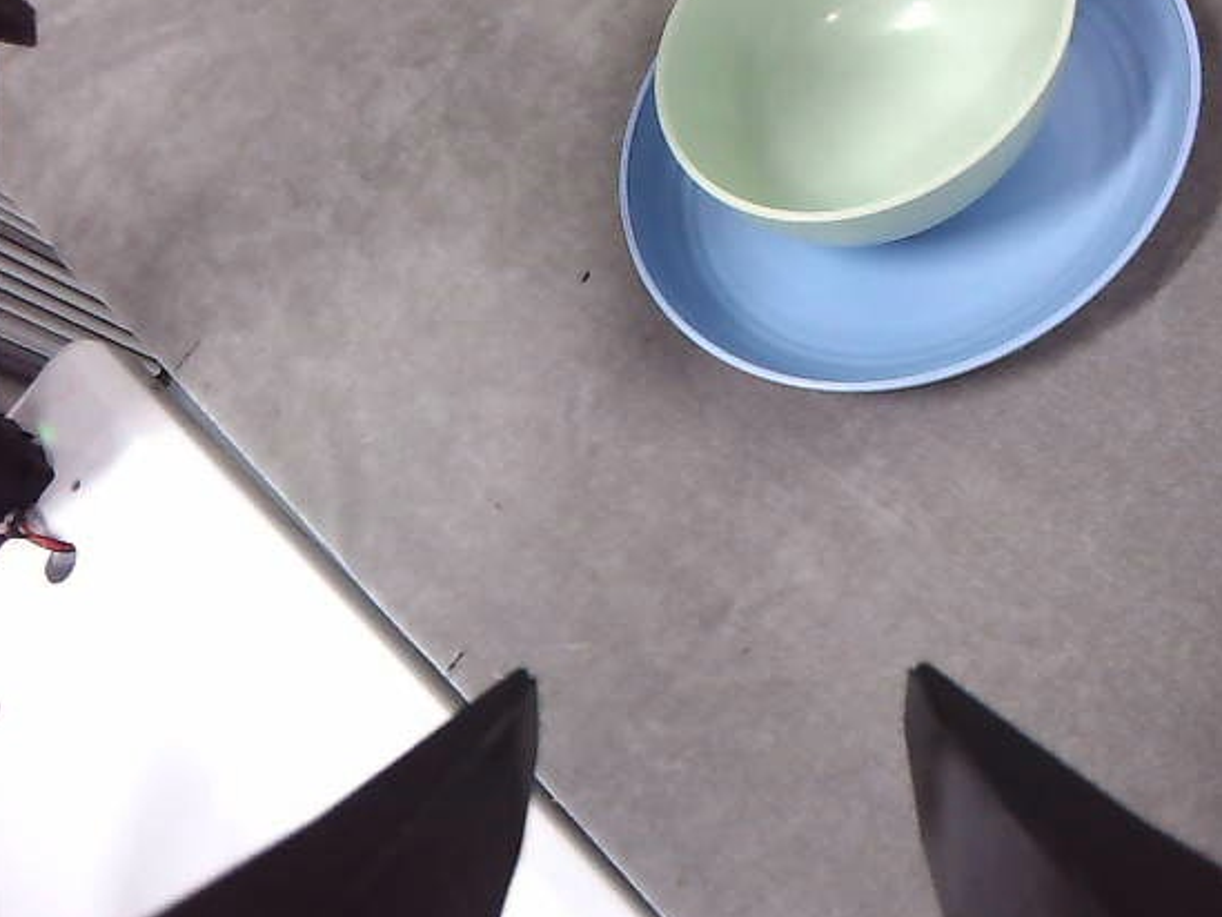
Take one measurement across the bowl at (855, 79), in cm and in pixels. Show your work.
True size ~ 13.2 cm
Edge pixels: (657, 86), (1051, 86)
Size in the image = 1051 - 657 = 394 px
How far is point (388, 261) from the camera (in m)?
0.448
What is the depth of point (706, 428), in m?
0.366
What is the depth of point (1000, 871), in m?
0.090
